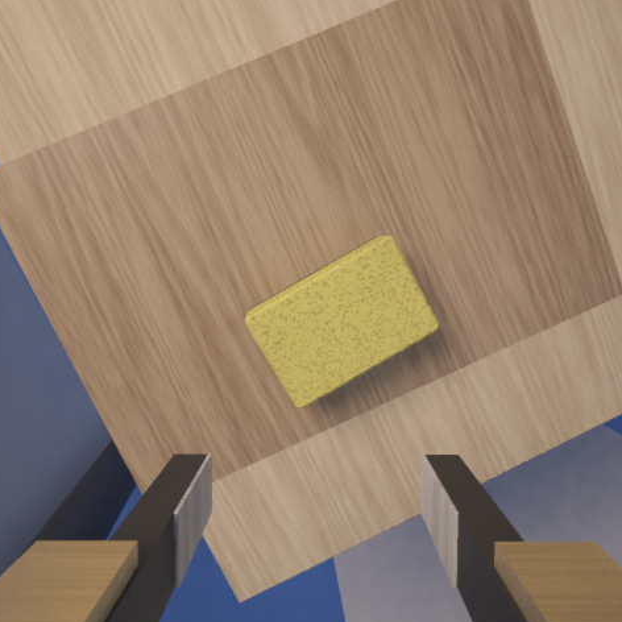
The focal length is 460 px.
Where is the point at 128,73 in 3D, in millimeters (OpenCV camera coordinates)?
(-117, -152, 291)

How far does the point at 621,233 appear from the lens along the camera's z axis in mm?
335

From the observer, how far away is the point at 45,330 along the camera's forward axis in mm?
942

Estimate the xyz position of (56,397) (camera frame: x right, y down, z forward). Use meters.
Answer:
(-0.476, 0.160, 0.879)

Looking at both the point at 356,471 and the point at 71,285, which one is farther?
the point at 356,471

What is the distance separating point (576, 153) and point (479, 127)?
75mm

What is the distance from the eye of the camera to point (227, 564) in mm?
350

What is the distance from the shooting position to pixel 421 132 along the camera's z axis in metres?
0.31

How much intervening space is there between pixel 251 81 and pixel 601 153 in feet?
0.83

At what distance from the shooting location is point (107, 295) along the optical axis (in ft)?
1.02

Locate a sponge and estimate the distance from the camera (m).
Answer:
(341, 320), 0.291 m

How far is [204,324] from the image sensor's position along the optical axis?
32.0cm

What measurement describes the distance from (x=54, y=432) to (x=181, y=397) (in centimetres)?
63.8

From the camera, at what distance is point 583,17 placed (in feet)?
1.01

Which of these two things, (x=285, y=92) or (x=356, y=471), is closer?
(x=285, y=92)

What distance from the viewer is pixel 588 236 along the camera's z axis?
33.3 centimetres

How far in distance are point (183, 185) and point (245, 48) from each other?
0.10 m

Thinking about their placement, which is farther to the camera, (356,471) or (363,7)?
(356,471)
